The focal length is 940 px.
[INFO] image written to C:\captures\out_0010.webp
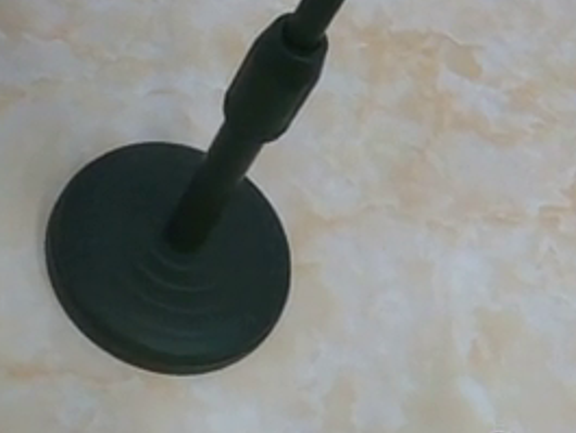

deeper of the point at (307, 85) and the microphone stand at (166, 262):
the microphone stand at (166, 262)
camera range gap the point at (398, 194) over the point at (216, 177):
13 cm
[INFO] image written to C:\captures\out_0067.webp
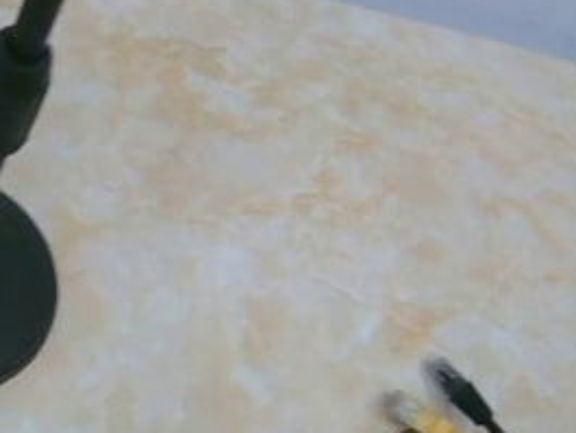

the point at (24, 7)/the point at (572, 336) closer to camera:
the point at (24, 7)
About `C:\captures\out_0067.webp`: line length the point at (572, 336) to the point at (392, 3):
27 cm
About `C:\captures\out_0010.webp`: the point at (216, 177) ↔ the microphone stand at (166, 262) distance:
6 cm
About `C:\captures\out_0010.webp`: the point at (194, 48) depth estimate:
49 cm
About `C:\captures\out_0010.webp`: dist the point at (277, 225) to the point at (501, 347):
13 cm
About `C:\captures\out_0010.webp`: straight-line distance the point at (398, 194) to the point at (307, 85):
19 cm
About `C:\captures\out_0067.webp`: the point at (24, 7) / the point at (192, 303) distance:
21 cm
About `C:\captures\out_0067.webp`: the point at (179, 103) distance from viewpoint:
54 cm
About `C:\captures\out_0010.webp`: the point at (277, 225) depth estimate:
44 cm
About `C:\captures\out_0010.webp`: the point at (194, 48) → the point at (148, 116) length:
5 cm
